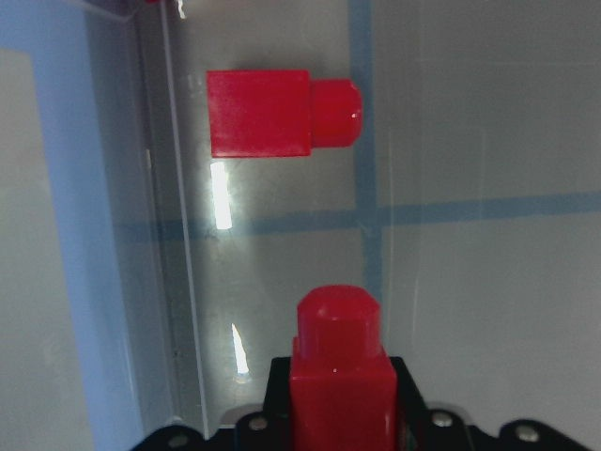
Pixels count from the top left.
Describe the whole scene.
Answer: A gripper at the bottom of the view holds a red toy block with a rounded knob. Another red block of the same kind lies on its side on a greyish surface, near what looks like a clear plastic wall. Blue lines cross on the surface, and a wider blue band runs down the left side.
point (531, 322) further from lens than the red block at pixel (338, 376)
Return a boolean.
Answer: true
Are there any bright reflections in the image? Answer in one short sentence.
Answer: Yes, there are a few bright white glare spots on the shiny surface on the left side.
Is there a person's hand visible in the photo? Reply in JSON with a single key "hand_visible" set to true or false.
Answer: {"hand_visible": false}
